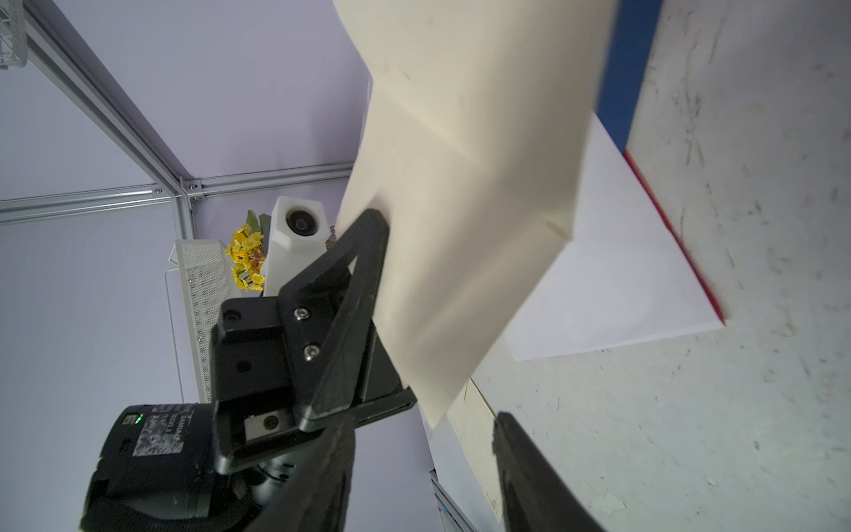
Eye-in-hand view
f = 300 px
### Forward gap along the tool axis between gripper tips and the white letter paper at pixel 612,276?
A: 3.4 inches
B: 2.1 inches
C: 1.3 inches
A

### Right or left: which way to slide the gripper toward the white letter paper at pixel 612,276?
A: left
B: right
B

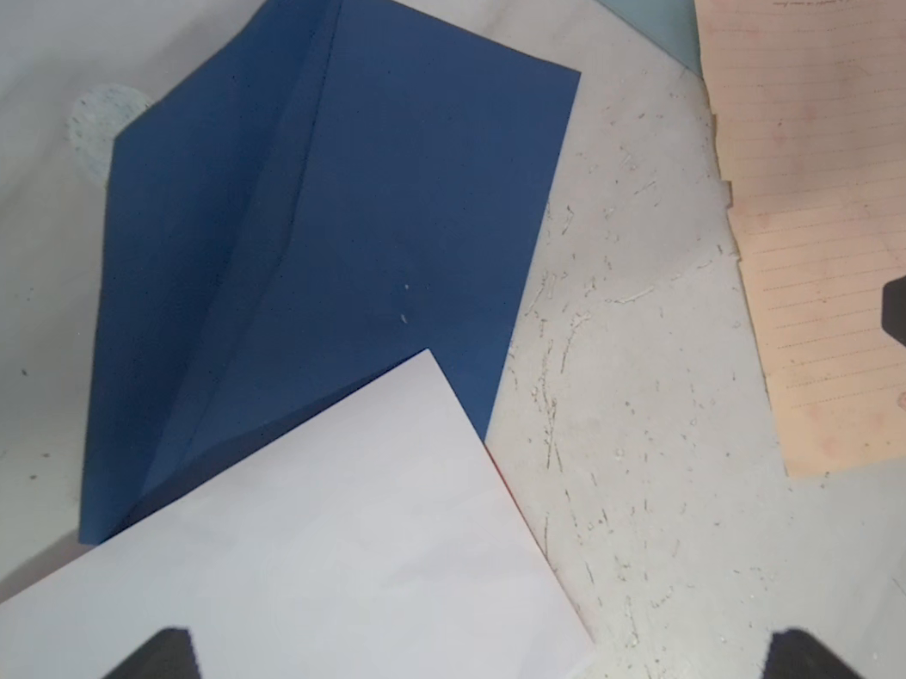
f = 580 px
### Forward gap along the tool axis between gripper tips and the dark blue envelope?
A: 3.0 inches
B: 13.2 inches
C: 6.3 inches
C

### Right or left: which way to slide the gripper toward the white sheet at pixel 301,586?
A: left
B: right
A

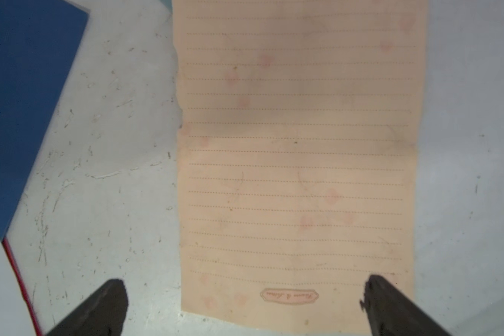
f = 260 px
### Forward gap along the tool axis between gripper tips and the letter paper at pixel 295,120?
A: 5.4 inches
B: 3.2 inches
B

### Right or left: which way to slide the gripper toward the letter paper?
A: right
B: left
A

